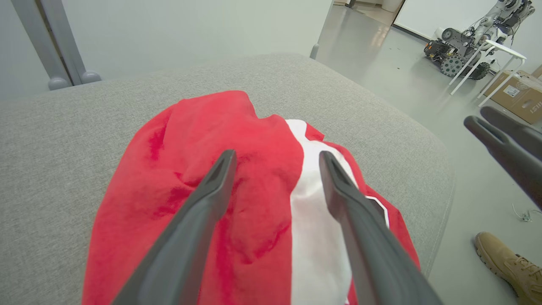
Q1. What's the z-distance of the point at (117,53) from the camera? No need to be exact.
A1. Depth: 535 mm.

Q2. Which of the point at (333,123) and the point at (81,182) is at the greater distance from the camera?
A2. The point at (333,123) is the farther one.

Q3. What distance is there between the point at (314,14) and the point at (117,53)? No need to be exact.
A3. Close to 813 mm.

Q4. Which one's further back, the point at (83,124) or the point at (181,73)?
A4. It would be the point at (181,73).

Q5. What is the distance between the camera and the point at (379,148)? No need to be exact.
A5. It's 336 mm away.

